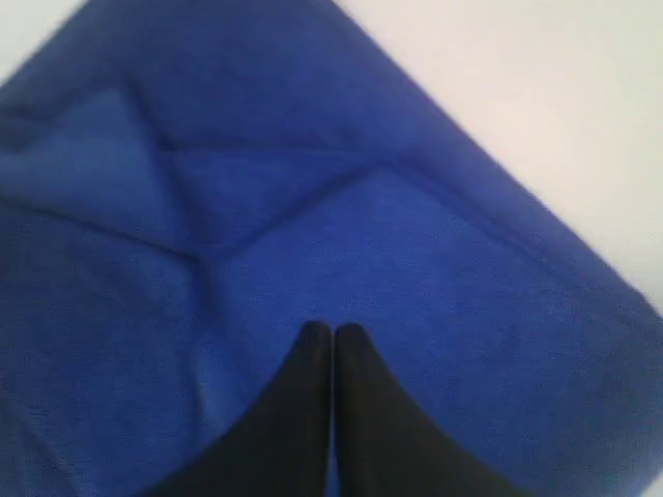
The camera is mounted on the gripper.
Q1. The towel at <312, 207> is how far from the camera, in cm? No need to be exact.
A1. 21 centimeters.

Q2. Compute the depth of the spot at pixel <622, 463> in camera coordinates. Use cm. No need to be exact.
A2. Depth: 19 centimeters.

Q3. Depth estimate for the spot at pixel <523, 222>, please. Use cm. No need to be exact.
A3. 20 centimeters or so.

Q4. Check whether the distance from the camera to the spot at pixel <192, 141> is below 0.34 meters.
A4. Yes

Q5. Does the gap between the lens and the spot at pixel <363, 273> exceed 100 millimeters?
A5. Yes

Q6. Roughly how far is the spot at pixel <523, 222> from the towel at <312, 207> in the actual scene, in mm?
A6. Close to 85 millimeters.

